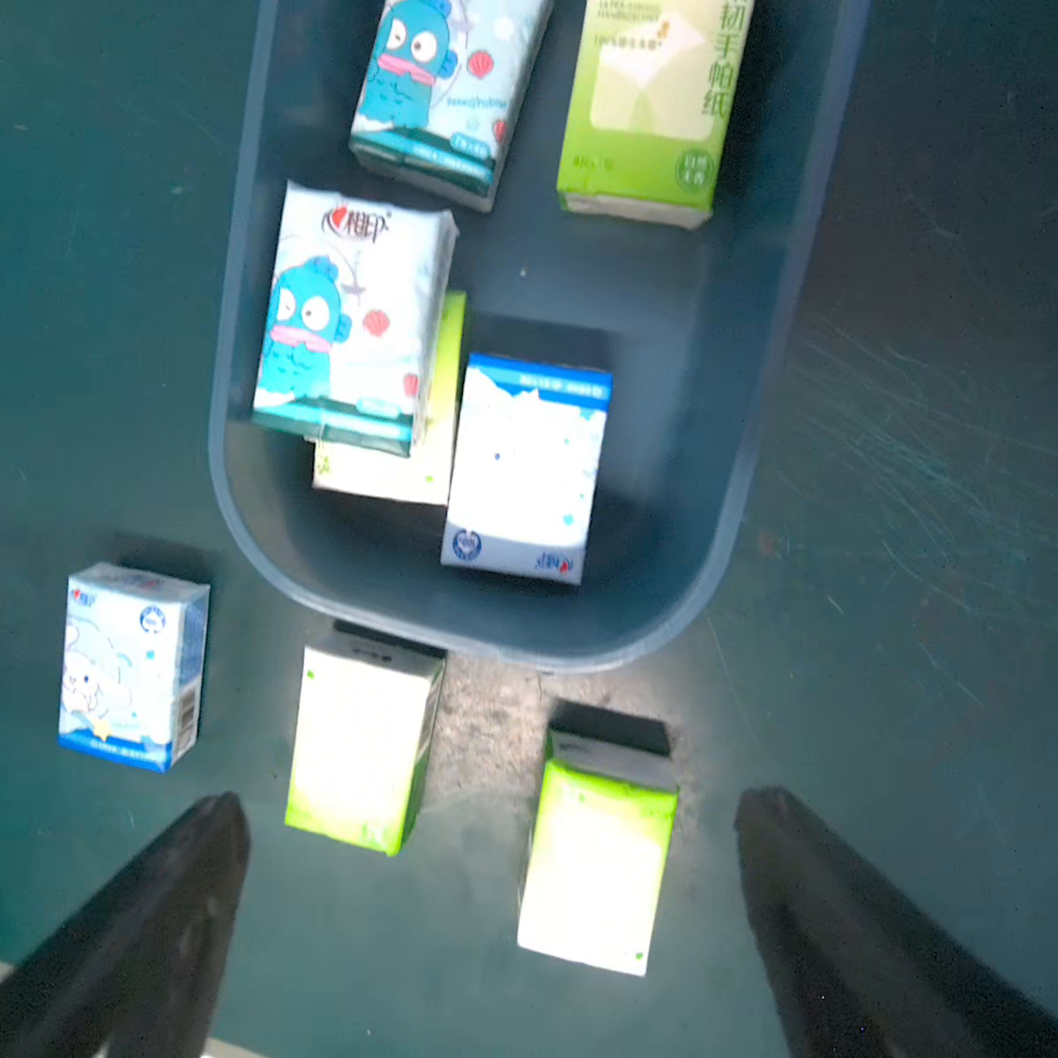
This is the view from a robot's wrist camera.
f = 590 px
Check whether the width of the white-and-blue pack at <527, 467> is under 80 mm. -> yes
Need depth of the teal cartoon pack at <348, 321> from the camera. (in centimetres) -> about 19.0 cm
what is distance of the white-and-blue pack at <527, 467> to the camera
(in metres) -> about 0.218 m
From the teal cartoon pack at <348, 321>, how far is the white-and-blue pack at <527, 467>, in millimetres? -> about 78 mm
